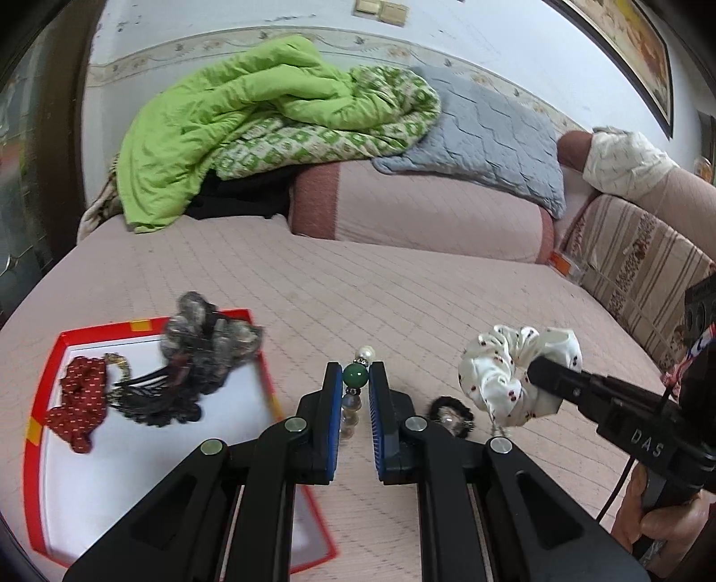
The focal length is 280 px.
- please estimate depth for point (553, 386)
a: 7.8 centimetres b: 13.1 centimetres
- b
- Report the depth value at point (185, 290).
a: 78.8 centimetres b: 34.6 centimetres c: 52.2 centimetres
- b
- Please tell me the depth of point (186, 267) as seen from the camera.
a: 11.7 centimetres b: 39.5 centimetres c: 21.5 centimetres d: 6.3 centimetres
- b
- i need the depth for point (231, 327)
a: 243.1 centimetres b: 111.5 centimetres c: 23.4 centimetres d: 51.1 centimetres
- c
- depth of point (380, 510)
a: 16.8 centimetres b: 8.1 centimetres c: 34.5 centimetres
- a
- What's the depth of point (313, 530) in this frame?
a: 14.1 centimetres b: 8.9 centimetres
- a
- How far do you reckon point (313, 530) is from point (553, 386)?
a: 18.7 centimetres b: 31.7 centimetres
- a
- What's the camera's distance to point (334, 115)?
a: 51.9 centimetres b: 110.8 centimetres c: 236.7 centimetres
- a
